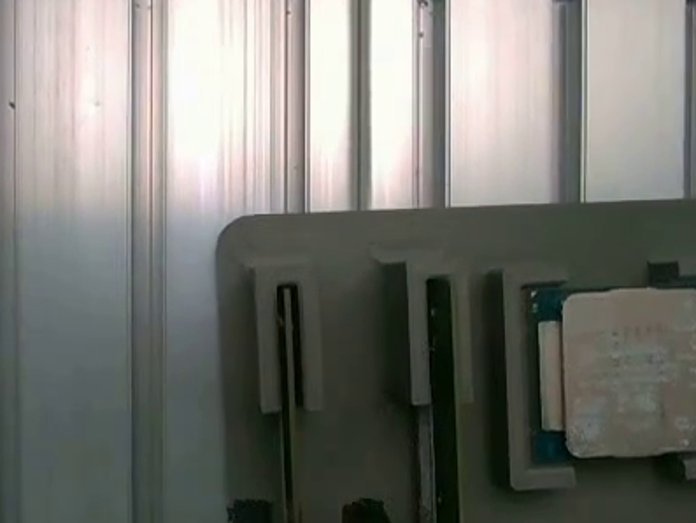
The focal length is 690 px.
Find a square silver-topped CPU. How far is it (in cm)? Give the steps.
Position in the image: (633, 343)
Endpoints: (634, 288), (639, 455)
Span in pixels = √((639 - 634)² + (455 - 288)²) = 167 px
Actual span ≈ 4.3 cm
Distance = focal length × actual span / span in pixels = 690 × 4.3 / 167 = 17.8 cm
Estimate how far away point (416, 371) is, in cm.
16.6
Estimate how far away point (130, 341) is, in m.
0.192
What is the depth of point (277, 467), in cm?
18.7
